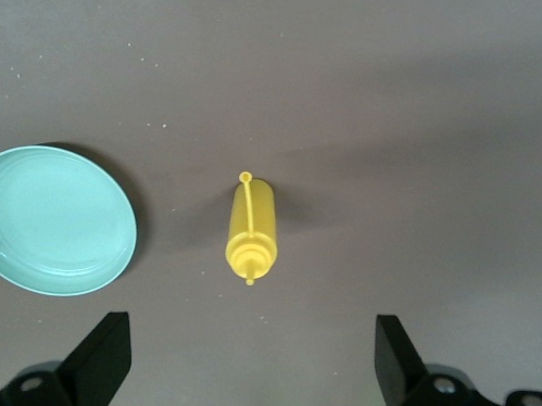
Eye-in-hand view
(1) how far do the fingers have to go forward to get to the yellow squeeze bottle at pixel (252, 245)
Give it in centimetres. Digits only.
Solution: 21
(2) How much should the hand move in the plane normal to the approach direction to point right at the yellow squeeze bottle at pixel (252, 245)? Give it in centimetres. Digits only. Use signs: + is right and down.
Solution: [-2, 3]
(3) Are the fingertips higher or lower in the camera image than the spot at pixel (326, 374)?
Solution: higher
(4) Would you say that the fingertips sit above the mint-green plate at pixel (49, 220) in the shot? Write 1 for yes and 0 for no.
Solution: 0
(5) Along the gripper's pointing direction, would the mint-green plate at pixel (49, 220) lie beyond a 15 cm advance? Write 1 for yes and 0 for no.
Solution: 1
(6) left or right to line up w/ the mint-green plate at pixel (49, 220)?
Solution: left
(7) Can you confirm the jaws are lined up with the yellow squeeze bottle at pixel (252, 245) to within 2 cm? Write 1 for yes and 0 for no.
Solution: 0
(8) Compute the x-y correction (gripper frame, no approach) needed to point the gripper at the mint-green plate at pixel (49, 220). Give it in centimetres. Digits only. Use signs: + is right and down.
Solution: [-28, 4]
